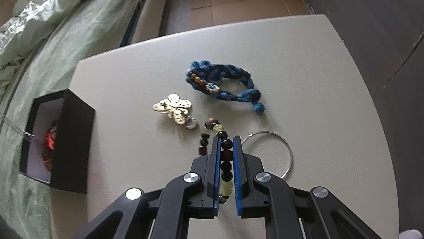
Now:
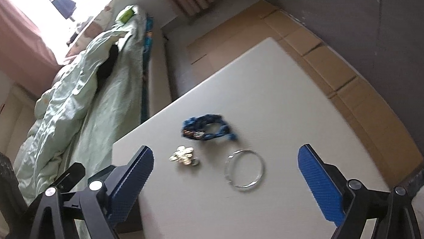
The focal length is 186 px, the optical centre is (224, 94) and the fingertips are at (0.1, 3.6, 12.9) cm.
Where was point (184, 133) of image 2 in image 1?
[191, 78]
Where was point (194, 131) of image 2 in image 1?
[206, 81]
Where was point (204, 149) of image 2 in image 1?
[209, 110]
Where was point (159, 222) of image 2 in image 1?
[112, 189]
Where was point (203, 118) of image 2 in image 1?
[223, 68]
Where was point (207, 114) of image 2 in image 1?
[230, 65]
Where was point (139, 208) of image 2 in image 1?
[87, 162]
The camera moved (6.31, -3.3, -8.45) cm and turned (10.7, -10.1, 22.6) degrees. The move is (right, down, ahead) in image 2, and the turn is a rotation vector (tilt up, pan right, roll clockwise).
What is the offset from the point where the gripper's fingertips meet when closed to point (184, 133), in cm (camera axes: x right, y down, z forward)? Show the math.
Same point in image 1: (191, 78)
Lens distortion: small
Corrected for the turn = (191, 78) rotated by (-10.7, 10.1, -22.6) degrees = (226, 119)
Parallax in x = 226 - 184 = 42 px
Pixels from centre = 226 - 224 = 2 px
Depth = (focal length · move right - pixels from centre · move ahead) / parallax = (186 · 6.31 - 2 · (-8.45)) / 42 = (1173.66 - (-16.9)) / 42 = 1190.56 / 42 = 28.3 cm
Right of the camera ≈ -6.4 cm
Down from the camera ≈ 6.1 cm
From the fingertips = (right, down, depth) - fingertips = (-6.4, 6.1, 28.3) - (0.1, 3.6, 12.9) = (-6.5, 2.5, 15.4) cm
Between the fingers? no
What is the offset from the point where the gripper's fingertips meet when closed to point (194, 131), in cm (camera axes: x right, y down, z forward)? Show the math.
Same point in image 1: (206, 81)
Lens distortion: small
Corrected for the turn = (206, 81) rotated by (-10.7, 10.1, -22.6) degrees = (241, 117)
Parallax in x = 241 - 194 = 47 px
Pixels from centre = 241 - 224 = 17 px
Depth = (focal length · move right - pixels from centre · move ahead) / parallax = (186 · 6.31 - 17 · (-8.45)) / 47 = (1173.66 - (-143.65)) / 47 = 1317.31 / 47 = 28.0 cm
Right of the camera = (x - centre x) · depth / focal length = (194 - 224) · 28.0 / 186 = -4.5 cm
Down from the camera = (y - centre y) · depth / focal length = (131 - 94) · 28.0 / 186 = 5.6 cm
From the fingertips = (right, down, depth) - fingertips = (-4.5, 5.6, 28.0) - (0.1, 3.6, 12.9) = (-4.6, 2.0, 15.1) cm
Between the fingers? no
